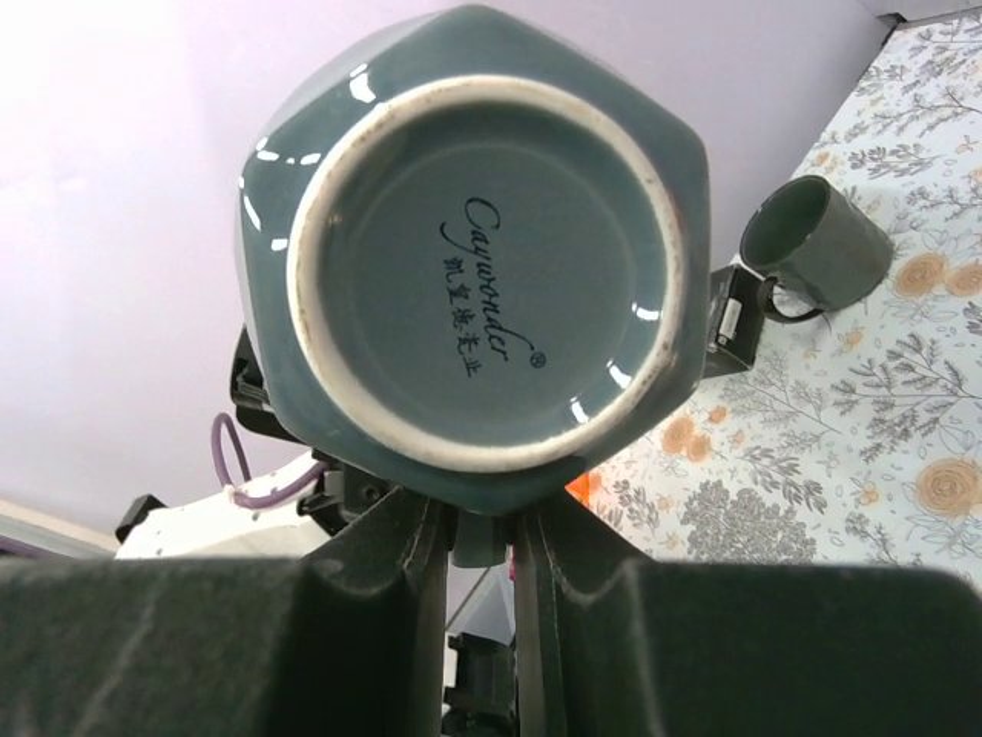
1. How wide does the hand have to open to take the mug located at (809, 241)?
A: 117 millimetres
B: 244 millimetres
A: 117 millimetres
